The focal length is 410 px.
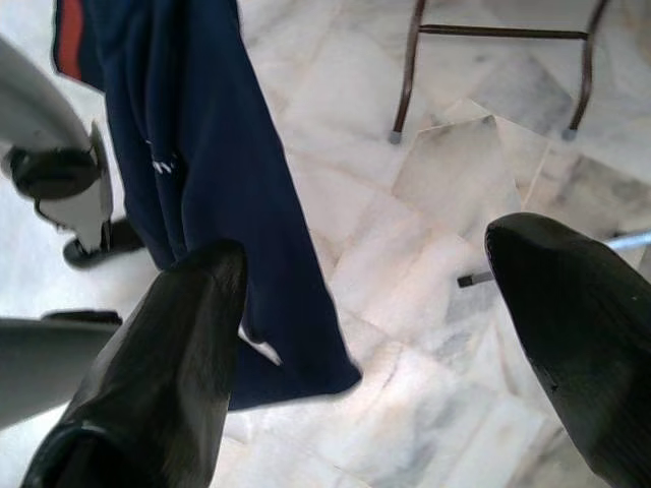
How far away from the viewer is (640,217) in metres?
1.02

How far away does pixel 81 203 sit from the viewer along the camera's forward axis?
50.9 centimetres

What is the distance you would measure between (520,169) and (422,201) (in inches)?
10.59

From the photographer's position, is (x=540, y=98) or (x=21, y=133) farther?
(x=540, y=98)

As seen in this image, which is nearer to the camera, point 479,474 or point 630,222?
point 479,474

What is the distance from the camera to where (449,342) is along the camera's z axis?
0.87m

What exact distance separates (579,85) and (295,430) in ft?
3.52

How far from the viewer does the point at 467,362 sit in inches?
34.42

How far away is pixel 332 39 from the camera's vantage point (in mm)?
934

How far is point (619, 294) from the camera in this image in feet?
0.20

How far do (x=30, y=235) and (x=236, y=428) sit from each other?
52.2 centimetres

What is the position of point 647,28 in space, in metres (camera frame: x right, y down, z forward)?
(0.887, -0.573, 1.122)

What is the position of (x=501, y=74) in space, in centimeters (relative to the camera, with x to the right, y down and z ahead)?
(43.7, -40.2, 100.3)

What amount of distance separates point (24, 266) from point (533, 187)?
3.552ft

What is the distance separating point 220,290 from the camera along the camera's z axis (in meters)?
0.07

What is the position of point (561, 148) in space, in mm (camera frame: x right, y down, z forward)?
(587, -219, 1004)

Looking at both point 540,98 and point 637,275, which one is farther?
point 540,98

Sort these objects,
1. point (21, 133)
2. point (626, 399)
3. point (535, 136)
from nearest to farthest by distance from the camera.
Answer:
point (626, 399), point (21, 133), point (535, 136)

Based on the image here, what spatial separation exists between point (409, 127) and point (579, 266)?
3.008 feet

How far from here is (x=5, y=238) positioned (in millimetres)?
736

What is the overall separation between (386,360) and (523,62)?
80.7 centimetres

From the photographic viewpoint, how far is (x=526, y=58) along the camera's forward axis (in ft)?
3.36

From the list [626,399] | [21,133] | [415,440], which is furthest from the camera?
[415,440]
